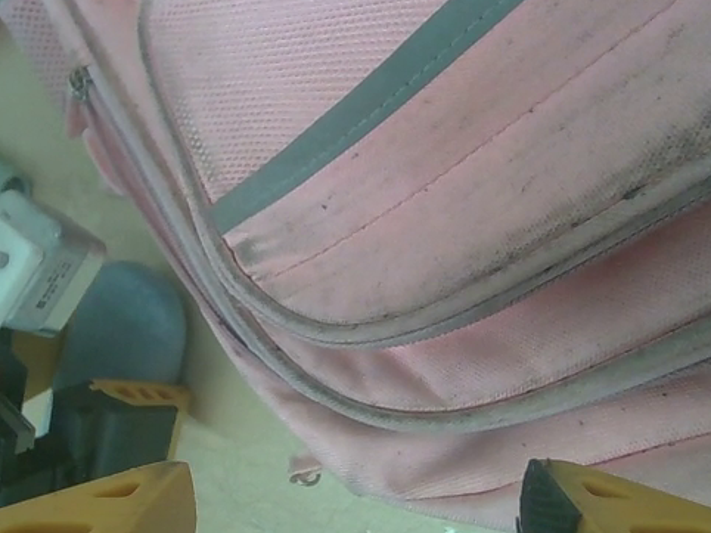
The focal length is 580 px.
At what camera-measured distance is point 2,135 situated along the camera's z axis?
1.229ft

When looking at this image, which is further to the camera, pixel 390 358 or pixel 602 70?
pixel 390 358

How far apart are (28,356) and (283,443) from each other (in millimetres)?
132

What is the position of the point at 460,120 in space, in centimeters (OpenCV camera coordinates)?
(2.4, -3.3, 13.4)

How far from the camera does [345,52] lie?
149mm

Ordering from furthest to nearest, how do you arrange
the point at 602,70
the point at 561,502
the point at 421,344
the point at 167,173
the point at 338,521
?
the point at 338,521 > the point at 167,173 > the point at 421,344 > the point at 602,70 > the point at 561,502

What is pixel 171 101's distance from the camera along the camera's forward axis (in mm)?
182

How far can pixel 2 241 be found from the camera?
19.6 centimetres

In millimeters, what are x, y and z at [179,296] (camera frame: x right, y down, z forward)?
(-87, 15, 287)

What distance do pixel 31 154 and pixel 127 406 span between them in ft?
0.672

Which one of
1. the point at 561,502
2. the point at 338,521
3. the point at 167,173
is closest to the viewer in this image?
the point at 561,502

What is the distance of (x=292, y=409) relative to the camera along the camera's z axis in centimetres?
17.7

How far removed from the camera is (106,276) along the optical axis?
273mm

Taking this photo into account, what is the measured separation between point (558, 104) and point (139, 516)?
0.109 metres

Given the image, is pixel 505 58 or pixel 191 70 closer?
pixel 505 58

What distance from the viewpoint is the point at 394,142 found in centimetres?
14.1

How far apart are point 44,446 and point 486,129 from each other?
0.205m

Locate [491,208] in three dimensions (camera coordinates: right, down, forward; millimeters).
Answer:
(31, -13, 131)

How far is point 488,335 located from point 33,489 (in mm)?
181

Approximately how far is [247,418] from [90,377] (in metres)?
0.080

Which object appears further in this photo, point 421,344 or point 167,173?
point 167,173

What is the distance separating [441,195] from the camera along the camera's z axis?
13.8 cm

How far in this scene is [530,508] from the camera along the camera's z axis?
0.294 ft
